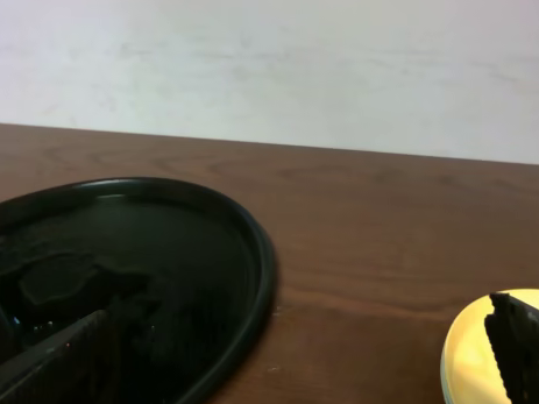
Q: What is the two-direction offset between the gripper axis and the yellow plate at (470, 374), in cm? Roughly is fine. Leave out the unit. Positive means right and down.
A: 12, 15
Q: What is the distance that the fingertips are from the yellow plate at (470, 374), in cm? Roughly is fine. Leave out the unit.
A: 23
